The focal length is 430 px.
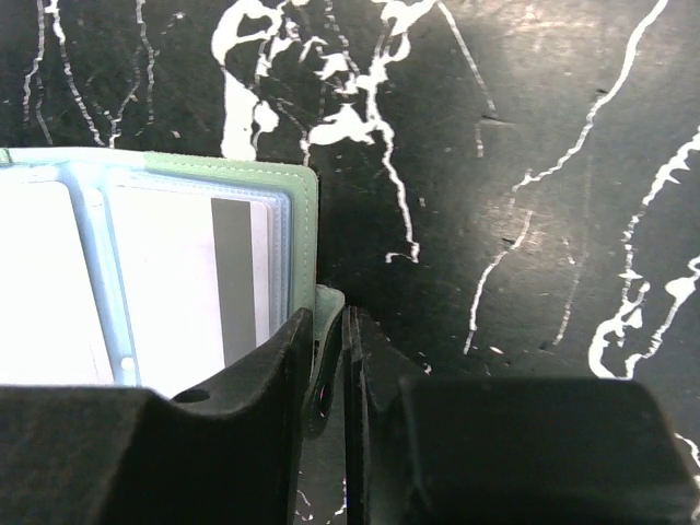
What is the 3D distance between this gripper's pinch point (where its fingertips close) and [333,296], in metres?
0.007

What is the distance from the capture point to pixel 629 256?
0.416 ft

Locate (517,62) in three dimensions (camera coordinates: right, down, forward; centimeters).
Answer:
(4.4, -5.3, 11.1)

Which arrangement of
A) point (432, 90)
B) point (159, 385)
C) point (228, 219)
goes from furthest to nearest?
point (159, 385) > point (228, 219) > point (432, 90)

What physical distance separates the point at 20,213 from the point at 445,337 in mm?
150

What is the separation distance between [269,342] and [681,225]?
0.119m

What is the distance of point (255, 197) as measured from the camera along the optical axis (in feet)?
0.442

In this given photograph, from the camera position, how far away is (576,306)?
0.136m

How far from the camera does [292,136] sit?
13.0cm

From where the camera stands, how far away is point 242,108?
0.129 m

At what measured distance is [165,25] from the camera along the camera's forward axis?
0.123 m

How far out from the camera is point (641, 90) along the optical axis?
0.357 feet

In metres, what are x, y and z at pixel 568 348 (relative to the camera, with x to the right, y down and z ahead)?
(0.073, 0.027, 0.143)

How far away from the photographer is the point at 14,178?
0.138 m

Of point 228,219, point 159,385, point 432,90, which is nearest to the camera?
point 432,90

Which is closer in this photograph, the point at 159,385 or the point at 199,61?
the point at 199,61

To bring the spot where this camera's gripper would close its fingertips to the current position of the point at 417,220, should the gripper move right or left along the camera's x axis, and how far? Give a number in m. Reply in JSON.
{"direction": "right", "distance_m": 0.029}

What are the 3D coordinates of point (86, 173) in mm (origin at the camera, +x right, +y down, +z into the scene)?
(-86, -31, 140)

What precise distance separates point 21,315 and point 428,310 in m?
0.150

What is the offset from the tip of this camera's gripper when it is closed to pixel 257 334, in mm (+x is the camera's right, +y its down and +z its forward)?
(-25, 7, 4)

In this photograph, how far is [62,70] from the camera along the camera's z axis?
13.4cm

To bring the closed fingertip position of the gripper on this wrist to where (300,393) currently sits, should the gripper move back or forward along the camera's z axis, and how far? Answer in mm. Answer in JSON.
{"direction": "back", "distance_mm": 25}

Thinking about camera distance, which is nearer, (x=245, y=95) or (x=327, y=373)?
(x=245, y=95)

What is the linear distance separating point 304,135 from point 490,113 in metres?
0.054

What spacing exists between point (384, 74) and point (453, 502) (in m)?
0.112

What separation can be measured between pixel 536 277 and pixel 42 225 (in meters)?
0.165

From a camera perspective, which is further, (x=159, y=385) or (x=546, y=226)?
(x=159, y=385)
